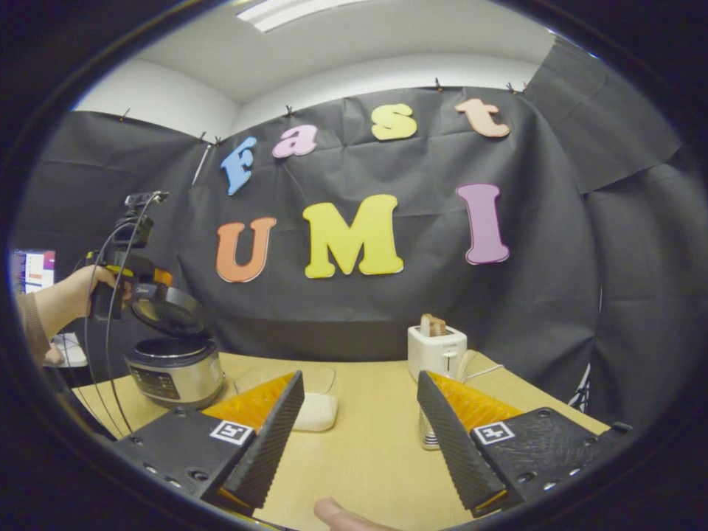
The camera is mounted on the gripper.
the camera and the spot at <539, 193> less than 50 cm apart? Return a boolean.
False

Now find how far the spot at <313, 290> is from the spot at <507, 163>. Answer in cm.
Close to 90.7 cm.

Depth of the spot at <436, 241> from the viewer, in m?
Its depth is about 0.757 m.

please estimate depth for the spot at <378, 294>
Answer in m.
It's roughly 0.801 m from the lens.

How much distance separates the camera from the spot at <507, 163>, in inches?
The depth is 27.3 in.

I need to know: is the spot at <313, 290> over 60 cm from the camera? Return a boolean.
True

